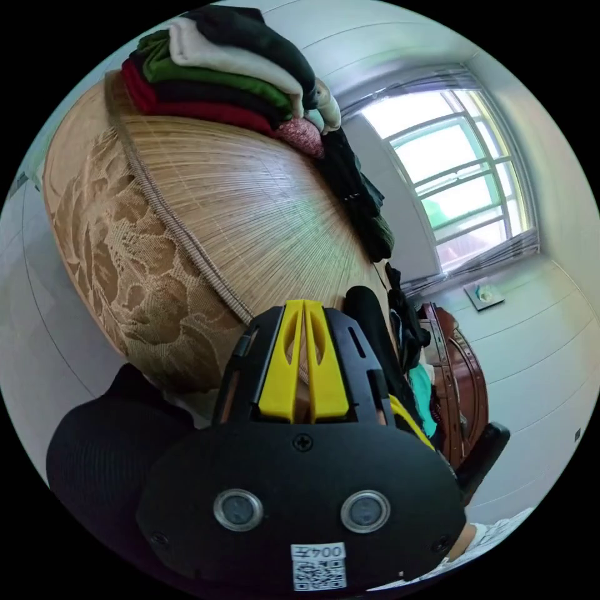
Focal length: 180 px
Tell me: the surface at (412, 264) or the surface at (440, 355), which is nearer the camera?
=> the surface at (440, 355)
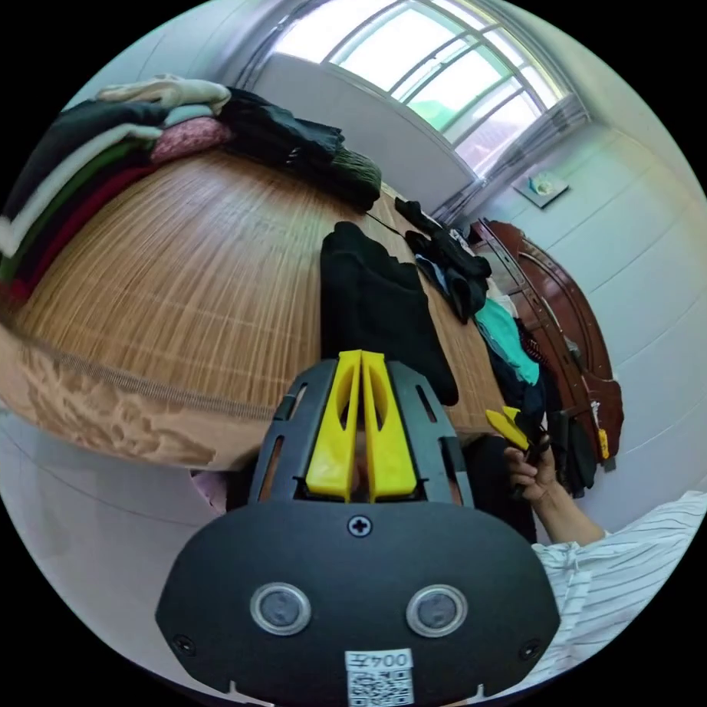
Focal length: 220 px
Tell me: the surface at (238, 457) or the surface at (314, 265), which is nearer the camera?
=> the surface at (238, 457)
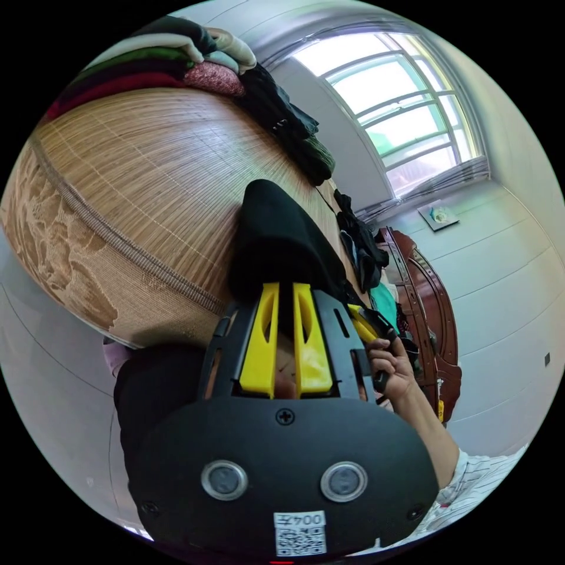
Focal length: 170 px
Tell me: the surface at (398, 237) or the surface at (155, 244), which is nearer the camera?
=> the surface at (155, 244)
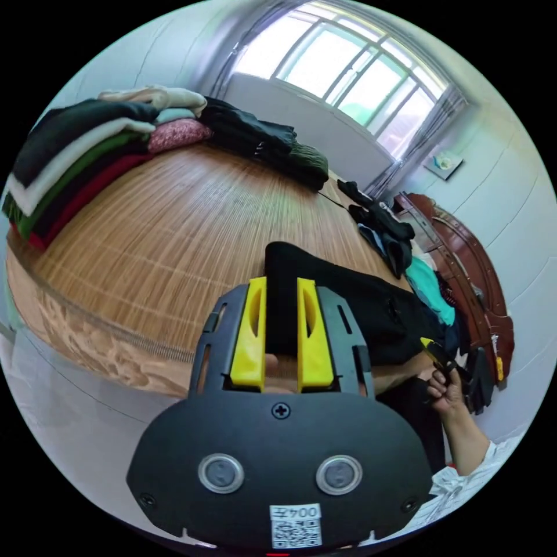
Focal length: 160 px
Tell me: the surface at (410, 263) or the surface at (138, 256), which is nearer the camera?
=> the surface at (138, 256)
